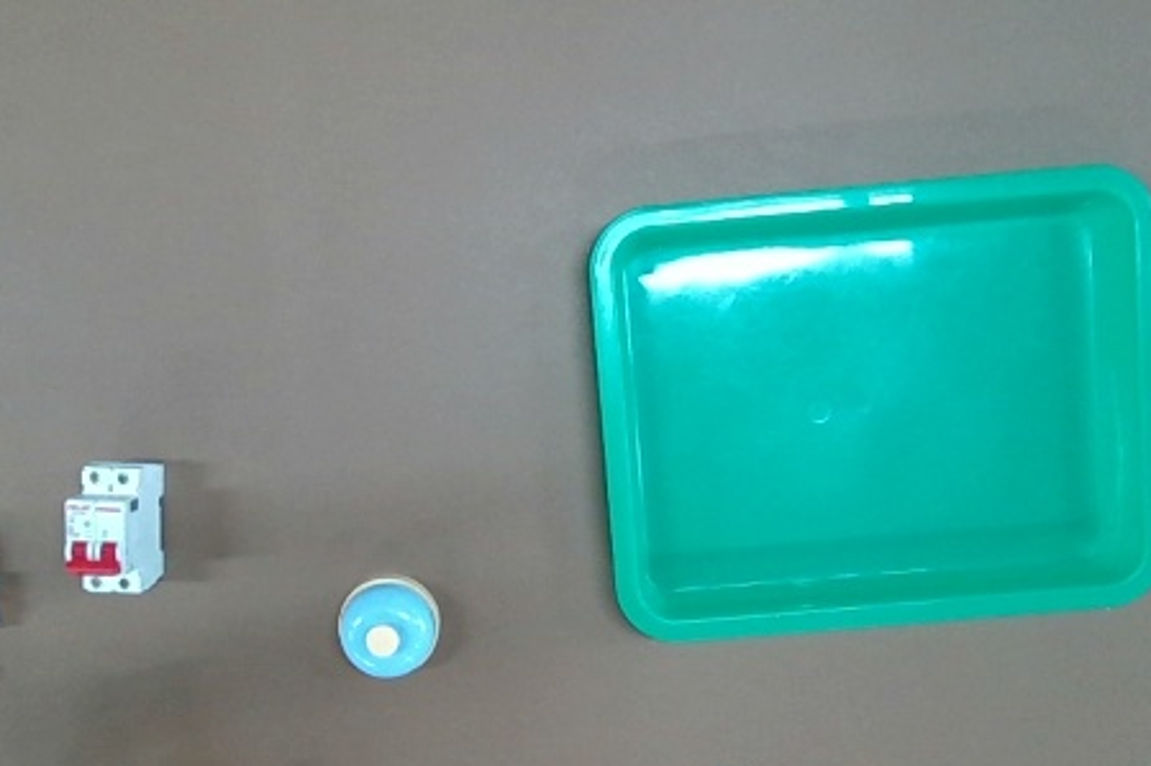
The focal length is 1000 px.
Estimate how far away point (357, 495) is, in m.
0.64
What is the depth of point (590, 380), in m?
0.62
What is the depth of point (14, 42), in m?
0.62
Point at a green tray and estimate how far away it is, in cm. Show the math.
Pixel: (880, 398)
Endpoints: (868, 187), (904, 621)
Size in pixels = sqrt((904 - 868)^2 + (621 - 187)^2) = 435 px
Actual size: about 26.1 cm
Distance from the camera = focal length * actual size / size in pixels = 1000 * 26.1 / 435 = 60.0 cm
